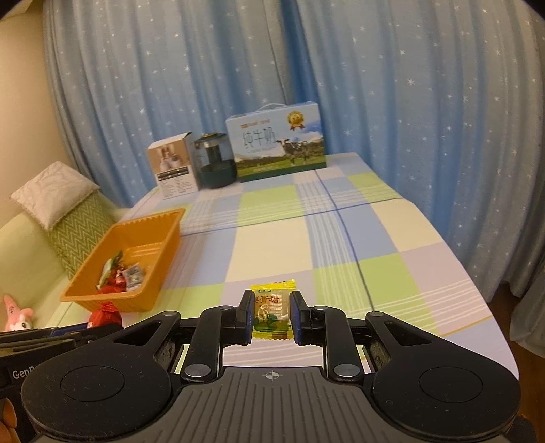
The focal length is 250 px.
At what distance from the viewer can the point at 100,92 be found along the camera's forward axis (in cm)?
103.6

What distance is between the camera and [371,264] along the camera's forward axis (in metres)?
0.383

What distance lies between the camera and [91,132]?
119.4cm

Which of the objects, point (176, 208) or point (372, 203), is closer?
point (372, 203)

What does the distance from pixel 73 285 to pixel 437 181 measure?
1185 mm

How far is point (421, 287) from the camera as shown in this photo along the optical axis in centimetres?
31.9

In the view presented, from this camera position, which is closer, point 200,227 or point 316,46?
point 200,227

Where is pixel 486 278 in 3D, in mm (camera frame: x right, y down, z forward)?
(1065, 211, 919)

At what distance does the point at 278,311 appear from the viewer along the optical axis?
13.1 centimetres

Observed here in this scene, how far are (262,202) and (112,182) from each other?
4.219ft

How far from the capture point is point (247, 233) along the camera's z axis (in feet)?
1.733

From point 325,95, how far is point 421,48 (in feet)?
1.341

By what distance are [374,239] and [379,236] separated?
1.4cm

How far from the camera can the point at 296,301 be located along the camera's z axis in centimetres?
11.6

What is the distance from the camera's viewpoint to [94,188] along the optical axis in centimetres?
121.1

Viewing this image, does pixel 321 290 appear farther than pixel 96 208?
No

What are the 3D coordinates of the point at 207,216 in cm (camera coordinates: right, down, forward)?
(-16.0, -4.9, 62.7)
